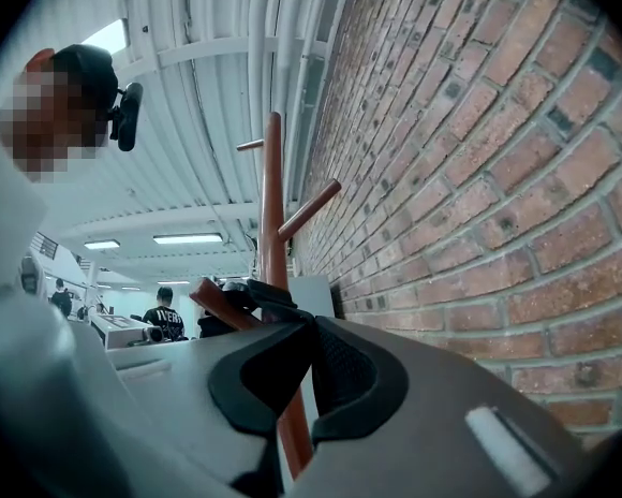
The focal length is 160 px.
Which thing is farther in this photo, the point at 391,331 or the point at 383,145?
the point at 391,331

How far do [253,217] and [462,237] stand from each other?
8.108 ft

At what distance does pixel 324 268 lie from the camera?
1.047 meters

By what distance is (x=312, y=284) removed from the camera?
757mm

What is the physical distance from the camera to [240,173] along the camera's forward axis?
1.754 metres

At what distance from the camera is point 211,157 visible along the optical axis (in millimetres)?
1448

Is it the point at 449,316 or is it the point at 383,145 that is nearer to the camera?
the point at 449,316

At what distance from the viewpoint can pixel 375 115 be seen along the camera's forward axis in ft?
1.208

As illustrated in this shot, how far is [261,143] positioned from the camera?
0.857ft

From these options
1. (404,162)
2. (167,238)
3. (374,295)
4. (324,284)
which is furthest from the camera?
(167,238)

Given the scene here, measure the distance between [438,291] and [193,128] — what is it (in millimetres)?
1969

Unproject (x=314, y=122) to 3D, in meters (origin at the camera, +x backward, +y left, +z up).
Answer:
(-0.982, -0.019, 0.904)

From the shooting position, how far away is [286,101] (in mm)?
796

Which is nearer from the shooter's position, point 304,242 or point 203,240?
point 304,242

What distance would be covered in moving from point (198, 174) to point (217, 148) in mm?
443

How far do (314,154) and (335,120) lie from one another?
16.69 inches

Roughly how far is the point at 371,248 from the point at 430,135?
346 mm

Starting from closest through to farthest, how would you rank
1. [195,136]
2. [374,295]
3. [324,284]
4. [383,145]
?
[383,145] < [374,295] < [324,284] < [195,136]

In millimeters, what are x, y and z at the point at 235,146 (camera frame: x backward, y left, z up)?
(-1408, 782, 1039)

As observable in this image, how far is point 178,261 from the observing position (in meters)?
3.629

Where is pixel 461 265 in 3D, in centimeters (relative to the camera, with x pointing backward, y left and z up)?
(-21.2, -25.4, -3.0)

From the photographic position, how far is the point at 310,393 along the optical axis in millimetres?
554

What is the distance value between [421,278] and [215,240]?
8.659ft
